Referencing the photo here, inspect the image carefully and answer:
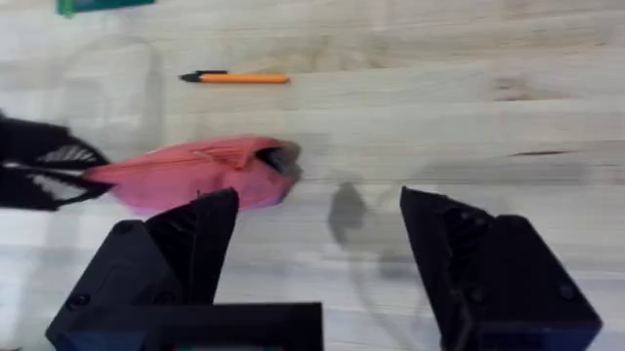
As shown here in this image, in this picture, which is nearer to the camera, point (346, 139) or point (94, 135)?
point (346, 139)

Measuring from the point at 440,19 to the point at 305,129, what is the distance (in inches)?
7.87

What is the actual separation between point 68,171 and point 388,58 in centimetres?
36.8

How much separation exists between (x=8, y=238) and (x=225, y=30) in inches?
17.21

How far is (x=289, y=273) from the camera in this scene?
42.8 cm

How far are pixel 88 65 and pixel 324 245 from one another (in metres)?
0.42

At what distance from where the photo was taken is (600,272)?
359 mm

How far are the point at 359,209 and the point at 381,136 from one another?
8.7cm

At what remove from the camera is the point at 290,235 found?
0.43 metres

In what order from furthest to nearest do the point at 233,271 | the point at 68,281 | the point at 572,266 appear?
the point at 68,281 → the point at 233,271 → the point at 572,266

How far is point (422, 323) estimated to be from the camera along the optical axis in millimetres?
392

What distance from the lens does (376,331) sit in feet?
1.32

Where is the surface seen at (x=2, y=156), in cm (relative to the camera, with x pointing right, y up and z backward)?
(-29.3, 1.3, -33.3)

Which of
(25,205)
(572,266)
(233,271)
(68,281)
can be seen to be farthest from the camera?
(68,281)

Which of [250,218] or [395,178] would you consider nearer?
[395,178]

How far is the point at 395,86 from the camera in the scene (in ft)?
1.36

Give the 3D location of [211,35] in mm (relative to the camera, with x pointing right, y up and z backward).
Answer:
(-138, 177, -467)

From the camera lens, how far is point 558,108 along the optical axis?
1.239 feet

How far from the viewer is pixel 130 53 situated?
49.2 cm

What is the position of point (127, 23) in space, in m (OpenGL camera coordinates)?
(-0.263, 0.204, -0.495)

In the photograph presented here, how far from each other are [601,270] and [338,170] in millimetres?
287

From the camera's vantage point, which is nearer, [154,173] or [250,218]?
[154,173]

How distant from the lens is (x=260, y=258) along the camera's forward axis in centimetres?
43.7
